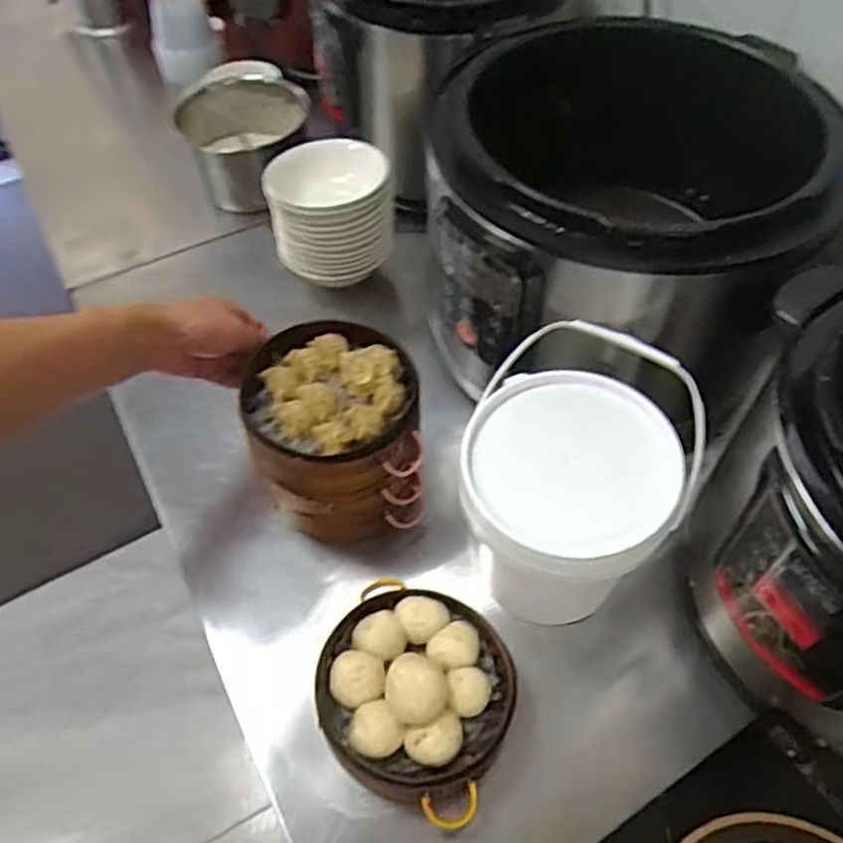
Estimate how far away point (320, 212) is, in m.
0.839
